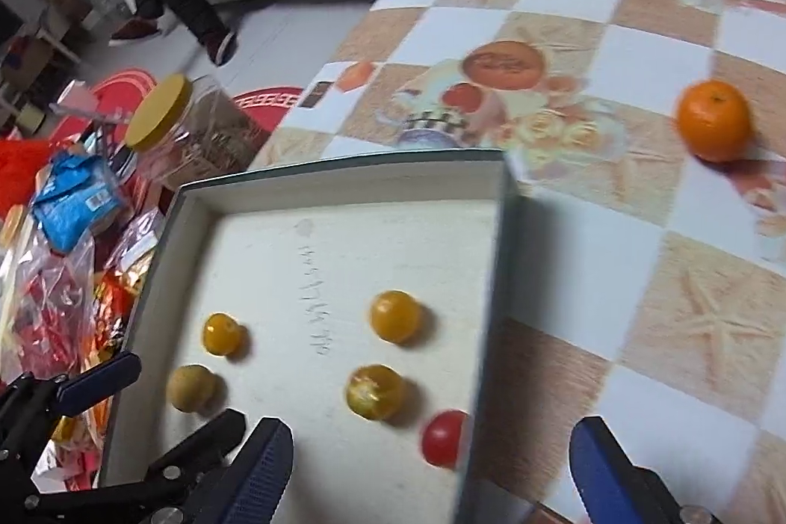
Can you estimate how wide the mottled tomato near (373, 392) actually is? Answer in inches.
Close to 1.0in.
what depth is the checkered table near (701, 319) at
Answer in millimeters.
The camera is 160mm from the checkered table near (701, 319).
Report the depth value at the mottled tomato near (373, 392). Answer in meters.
Around 0.174m.
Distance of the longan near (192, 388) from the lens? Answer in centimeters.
Around 21.4cm.
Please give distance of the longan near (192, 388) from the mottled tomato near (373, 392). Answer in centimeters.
Around 11.0cm, point to point.
